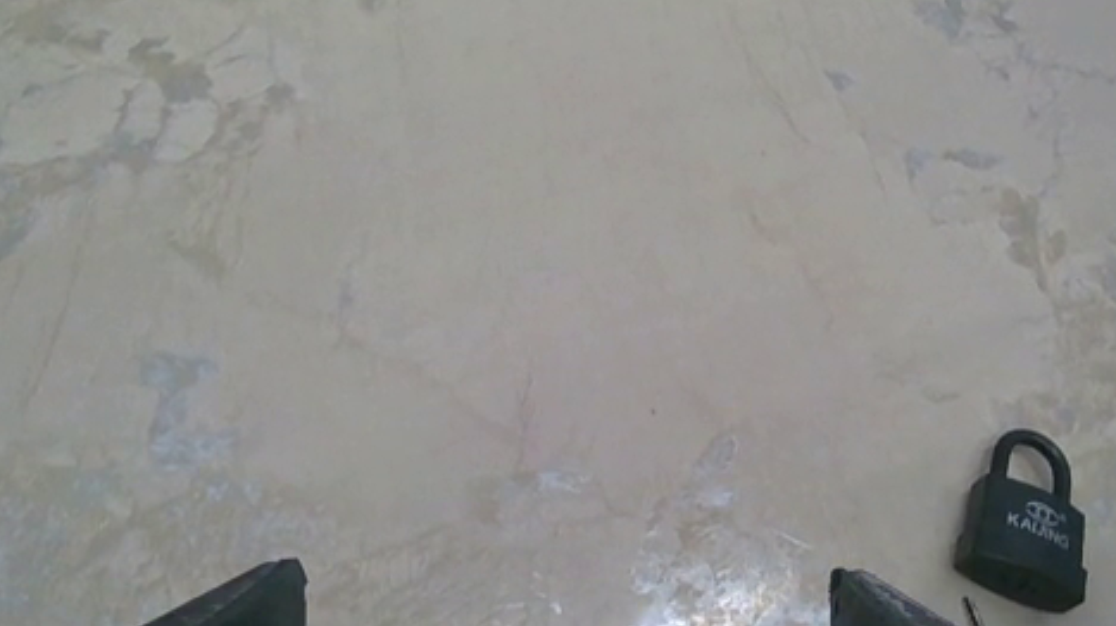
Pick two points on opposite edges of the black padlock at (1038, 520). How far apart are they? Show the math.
Real span ≈ 5.6 cm
Endpoints: (969, 502), (1084, 532)
Span in pixels = √((1084 - 969)² + (532 - 502)²) = 119 px
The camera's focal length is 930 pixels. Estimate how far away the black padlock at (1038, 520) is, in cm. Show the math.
Distance from the camera = focal length × real span / span in pixels = 930 × 5.6 / 119 = 43.8 cm
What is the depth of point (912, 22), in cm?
61.1
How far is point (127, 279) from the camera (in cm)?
41.5
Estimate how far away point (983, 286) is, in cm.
52.0
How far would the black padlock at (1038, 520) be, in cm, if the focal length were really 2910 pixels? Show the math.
Distance from the camera = focal length × real span / span in pixels = 2910 × 5.6 / 119 = 136.9 cm
